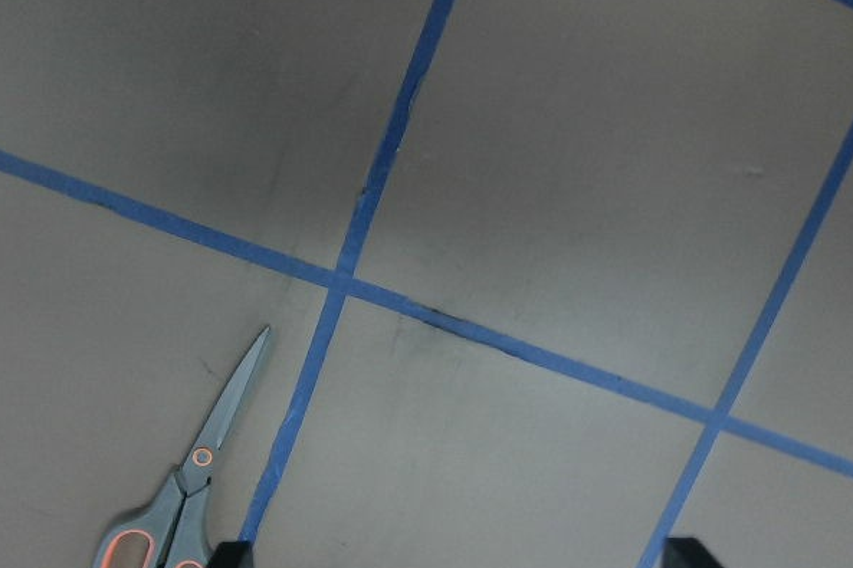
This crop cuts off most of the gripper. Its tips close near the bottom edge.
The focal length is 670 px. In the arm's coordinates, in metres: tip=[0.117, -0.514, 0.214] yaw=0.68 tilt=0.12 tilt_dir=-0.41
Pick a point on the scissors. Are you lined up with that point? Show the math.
Scissors: at (169, 525)
Going straight down, the gripper lands at: (400, 336)
Error right in the image ≈ -0.133 m
Error up in the image ≈ -0.104 m
Image right, in the arm's axes = (cos(yaw), sin(yaw)) = (cos(0.68), sin(0.68)) = (0.778, 0.629)
Image up, in the arm's axes = (-sin(yaw), cos(yaw)) = (-0.629, 0.778)
Move = error right · image right + error up · image up = -0.133 · (0.778, 0.629) + (-0.104) · (-0.629, 0.778) = (-0.038, -0.165) m
Goal = tip + move = (0.117, -0.514) + (-0.038, -0.165) = (0.079, -0.679) m
Length of the move = √((-0.038)² + (-0.165)²) = 0.169 m
Lined up (within 0.02 m)? 0.169 ≥ 0.02, so no
